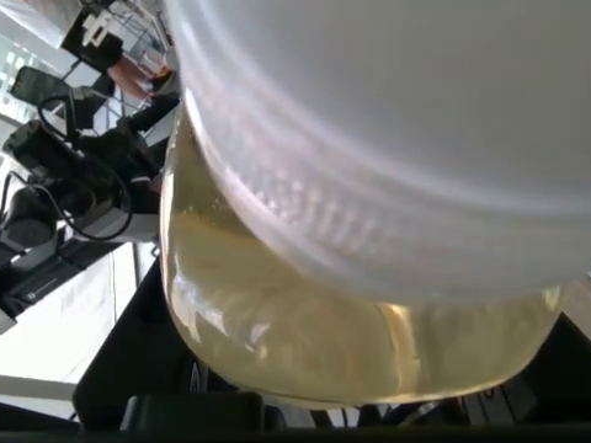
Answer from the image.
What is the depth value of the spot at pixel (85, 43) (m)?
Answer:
2.42
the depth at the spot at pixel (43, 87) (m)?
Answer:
2.58
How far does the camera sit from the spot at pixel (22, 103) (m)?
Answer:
2.47
